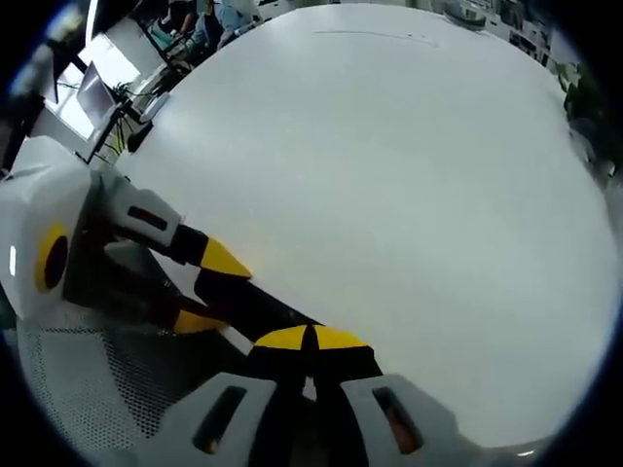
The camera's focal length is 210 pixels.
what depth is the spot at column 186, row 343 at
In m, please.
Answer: 0.148m
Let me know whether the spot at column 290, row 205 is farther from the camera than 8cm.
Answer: Yes
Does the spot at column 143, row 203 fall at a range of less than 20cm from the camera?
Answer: Yes
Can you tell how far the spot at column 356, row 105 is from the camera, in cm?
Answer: 19.2cm
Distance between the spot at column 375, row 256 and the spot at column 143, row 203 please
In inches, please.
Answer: 6.1in
